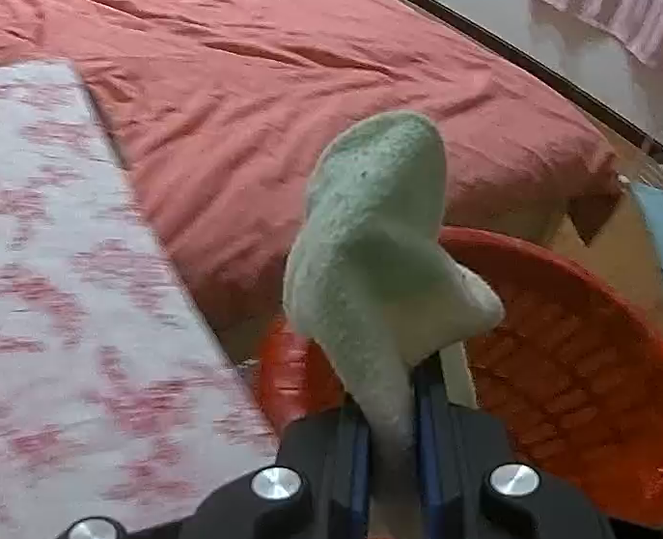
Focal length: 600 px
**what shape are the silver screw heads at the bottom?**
round, like little discs

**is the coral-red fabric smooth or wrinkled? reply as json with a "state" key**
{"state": "wrinkled"}

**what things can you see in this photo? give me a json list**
["pale green fuzzy sock", "black gripper", "red plastic basket", "coral-red bedding", "white surface with pink pattern"]

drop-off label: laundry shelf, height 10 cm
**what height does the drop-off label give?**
the label gives a height of 10 cm.

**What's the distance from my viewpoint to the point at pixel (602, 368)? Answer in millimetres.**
408 mm

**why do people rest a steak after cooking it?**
resting helps the meat hold on to its juices when you cut it.

